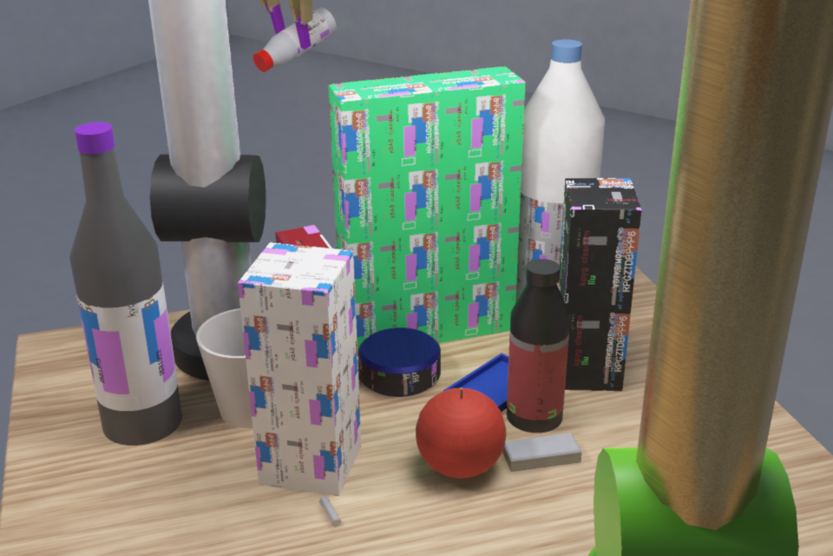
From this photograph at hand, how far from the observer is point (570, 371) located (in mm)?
1022

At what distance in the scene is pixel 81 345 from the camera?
1.118m

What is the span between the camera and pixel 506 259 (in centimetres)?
109.0

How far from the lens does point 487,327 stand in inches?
44.23

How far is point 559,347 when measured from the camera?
3.057 ft

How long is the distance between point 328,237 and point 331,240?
0.021 m

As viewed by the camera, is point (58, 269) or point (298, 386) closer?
point (298, 386)

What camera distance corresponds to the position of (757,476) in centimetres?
67.3

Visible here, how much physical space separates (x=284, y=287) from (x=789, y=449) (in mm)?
497

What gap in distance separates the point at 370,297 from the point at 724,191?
21.53 inches

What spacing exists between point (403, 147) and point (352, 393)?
25.0 centimetres

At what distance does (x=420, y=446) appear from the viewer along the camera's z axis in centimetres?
89.8

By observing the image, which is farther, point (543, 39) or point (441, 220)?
point (543, 39)

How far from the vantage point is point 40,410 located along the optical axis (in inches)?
39.83

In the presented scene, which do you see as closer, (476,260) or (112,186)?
(112,186)

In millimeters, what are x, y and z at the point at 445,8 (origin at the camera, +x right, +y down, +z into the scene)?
(123, -1141, 4314)

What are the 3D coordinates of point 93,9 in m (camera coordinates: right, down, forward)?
(-1.383, -1.146, 4.361)
